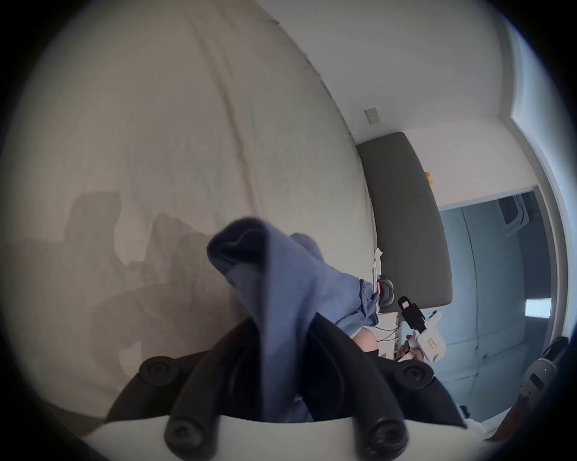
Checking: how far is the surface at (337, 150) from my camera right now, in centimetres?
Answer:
62.4 cm
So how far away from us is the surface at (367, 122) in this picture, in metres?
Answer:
1.223 m
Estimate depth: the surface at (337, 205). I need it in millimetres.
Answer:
472 mm
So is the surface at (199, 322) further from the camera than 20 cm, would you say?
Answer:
No
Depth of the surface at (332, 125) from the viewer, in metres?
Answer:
0.671 m
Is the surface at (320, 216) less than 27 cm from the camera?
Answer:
No
